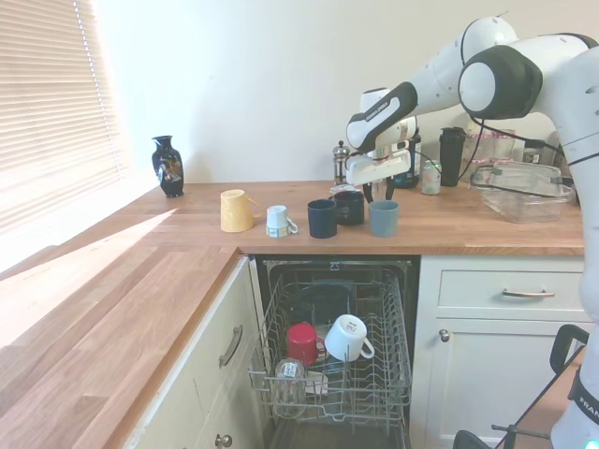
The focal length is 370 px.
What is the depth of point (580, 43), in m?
0.540
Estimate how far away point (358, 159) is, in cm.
105.4
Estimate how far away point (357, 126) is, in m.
0.886
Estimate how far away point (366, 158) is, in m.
1.052
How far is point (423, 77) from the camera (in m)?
0.717
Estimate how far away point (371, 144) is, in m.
0.889
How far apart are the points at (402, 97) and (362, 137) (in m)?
0.159
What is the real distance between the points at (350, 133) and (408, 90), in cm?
20.4
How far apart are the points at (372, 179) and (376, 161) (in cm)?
5.6
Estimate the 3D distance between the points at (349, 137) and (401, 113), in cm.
18.1
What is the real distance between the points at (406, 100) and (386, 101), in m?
0.057
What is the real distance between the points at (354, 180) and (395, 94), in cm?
33.8
